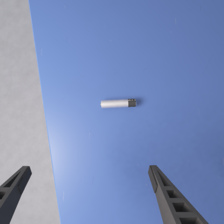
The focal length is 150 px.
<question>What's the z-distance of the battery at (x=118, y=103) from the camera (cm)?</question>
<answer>19.2cm</answer>
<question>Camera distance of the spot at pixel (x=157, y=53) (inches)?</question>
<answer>8.4in</answer>
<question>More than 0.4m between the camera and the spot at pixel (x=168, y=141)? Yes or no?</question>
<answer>no</answer>
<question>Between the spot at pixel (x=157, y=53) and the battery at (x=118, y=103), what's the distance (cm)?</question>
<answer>9.3cm</answer>
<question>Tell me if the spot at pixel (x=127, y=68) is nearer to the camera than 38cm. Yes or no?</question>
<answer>yes</answer>
